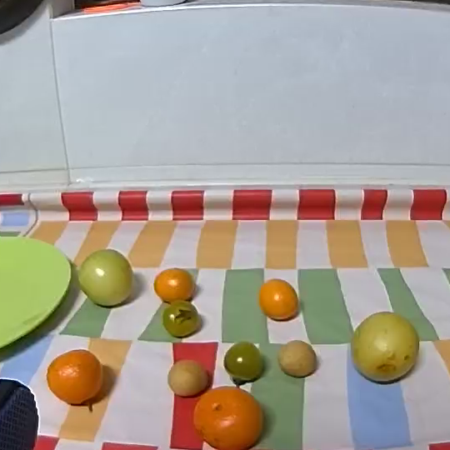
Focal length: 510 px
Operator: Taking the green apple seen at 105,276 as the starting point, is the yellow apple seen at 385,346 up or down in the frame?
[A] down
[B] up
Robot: A
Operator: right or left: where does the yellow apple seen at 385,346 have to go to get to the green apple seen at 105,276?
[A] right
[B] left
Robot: B
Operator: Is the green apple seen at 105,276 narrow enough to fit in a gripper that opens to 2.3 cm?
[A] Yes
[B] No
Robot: B
